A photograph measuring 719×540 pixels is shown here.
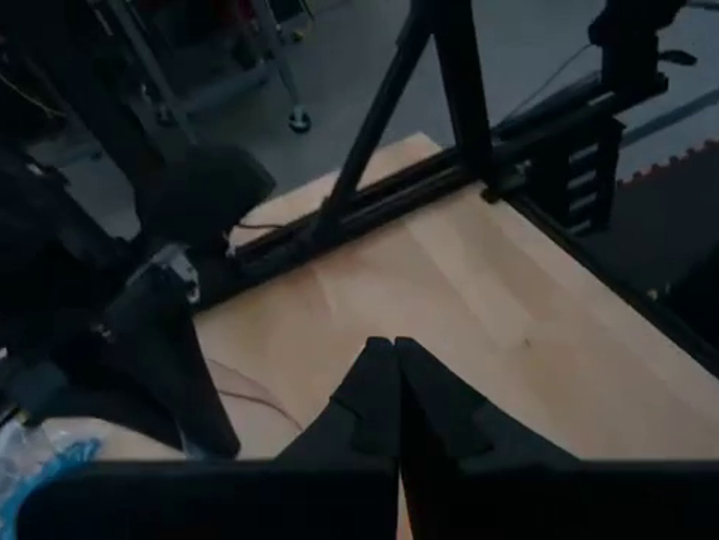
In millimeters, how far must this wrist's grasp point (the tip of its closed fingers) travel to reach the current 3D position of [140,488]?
79

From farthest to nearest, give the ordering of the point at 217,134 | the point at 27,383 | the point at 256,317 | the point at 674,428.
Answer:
1. the point at 217,134
2. the point at 256,317
3. the point at 674,428
4. the point at 27,383

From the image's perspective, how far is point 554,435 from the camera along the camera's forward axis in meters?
0.371

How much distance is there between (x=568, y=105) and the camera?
668 millimetres

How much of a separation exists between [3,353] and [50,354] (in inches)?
0.59

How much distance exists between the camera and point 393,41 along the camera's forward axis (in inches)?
124.44

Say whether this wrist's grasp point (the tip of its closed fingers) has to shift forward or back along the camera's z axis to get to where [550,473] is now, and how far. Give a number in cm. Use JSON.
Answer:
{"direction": "back", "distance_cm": 6.8}

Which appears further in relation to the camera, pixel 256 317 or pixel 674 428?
pixel 256 317

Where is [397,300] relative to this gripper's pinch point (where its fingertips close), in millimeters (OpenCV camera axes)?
(32, 13, 419)

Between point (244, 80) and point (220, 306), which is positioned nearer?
point (220, 306)

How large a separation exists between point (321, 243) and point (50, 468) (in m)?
0.381

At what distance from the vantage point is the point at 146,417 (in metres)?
0.194

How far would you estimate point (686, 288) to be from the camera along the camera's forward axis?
1.401ft

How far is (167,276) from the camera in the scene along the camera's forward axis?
188mm

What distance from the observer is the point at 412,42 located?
519 mm

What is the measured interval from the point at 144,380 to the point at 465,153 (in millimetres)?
515

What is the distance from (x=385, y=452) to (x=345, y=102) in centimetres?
277.4

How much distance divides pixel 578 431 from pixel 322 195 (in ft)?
1.542

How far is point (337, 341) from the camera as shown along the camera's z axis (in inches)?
20.10

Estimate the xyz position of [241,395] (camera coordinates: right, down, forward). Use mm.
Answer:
(-121, 129, 498)

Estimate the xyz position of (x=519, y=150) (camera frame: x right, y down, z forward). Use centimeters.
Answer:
(20.7, -15.5, 63.0)

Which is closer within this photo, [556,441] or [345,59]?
[556,441]

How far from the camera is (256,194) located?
0.564ft

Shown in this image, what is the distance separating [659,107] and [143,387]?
2.199 metres

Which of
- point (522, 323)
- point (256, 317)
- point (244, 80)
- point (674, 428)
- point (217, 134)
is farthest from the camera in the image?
point (217, 134)

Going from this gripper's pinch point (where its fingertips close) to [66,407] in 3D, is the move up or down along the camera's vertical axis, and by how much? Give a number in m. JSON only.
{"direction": "down", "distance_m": 0.033}

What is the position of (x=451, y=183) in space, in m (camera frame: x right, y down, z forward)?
(0.120, -0.112, 0.635)
